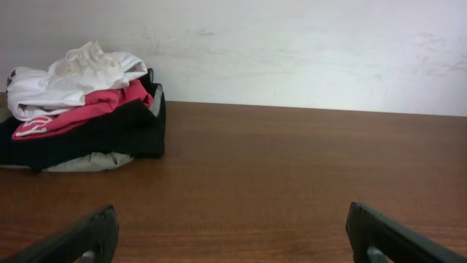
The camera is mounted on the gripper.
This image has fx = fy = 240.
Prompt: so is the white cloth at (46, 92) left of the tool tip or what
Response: yes

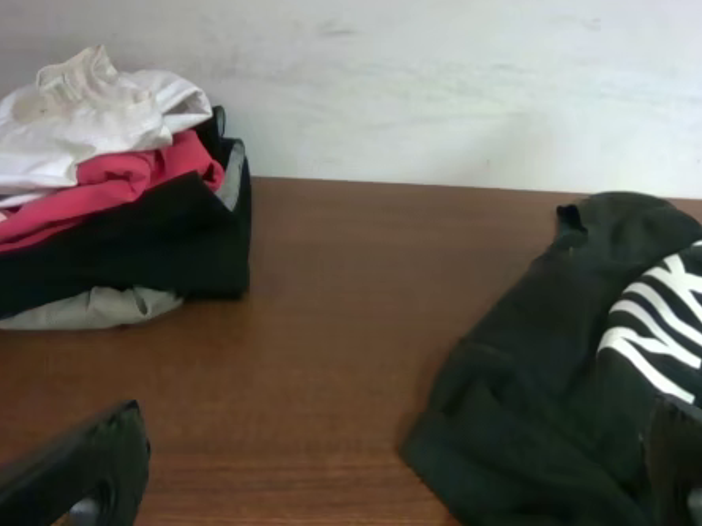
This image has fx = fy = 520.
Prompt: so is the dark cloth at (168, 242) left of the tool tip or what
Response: yes

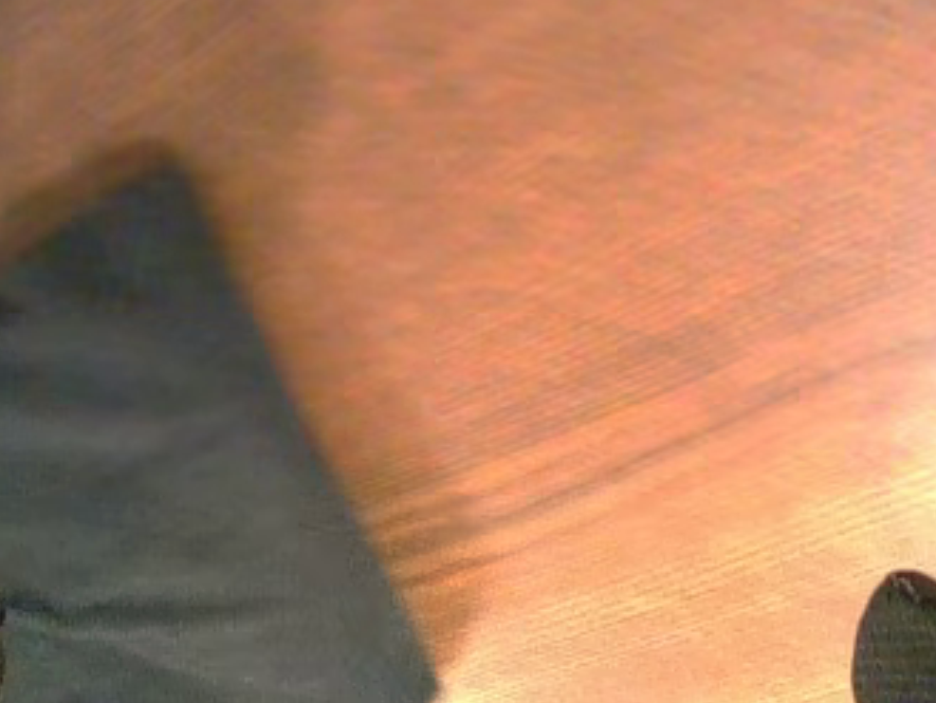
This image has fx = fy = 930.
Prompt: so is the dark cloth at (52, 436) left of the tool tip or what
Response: yes

